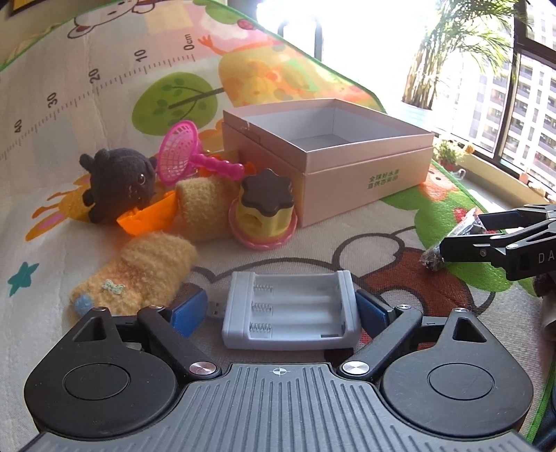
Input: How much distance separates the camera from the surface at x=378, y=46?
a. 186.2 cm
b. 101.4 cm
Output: a.
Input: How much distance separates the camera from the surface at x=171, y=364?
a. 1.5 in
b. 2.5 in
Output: b.
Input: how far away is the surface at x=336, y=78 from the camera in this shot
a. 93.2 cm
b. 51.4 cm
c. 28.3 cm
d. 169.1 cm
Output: b.
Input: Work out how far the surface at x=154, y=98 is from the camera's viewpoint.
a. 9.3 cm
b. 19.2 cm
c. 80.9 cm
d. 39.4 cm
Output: d.
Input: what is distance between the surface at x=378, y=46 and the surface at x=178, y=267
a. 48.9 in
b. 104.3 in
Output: b.
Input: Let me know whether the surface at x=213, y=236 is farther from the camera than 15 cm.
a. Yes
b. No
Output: a.
